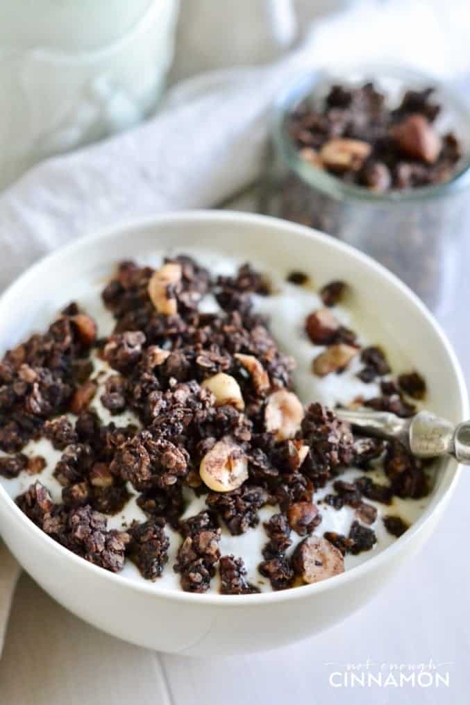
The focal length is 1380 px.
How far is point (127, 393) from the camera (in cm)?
37.7
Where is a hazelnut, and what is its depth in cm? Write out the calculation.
Position in the image: (223, 467)
Endpoints: (215, 491), (232, 440)
Span in the image = sqrt((232 - 215)^2 + (491 - 440)^2) = 54 px
Real span: about 1.4 cm
Depth = focal length * real span / span in the image = 1380 * 1.4 / 54 = 35.8 cm
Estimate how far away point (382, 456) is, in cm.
38.4
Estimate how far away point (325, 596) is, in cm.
34.7
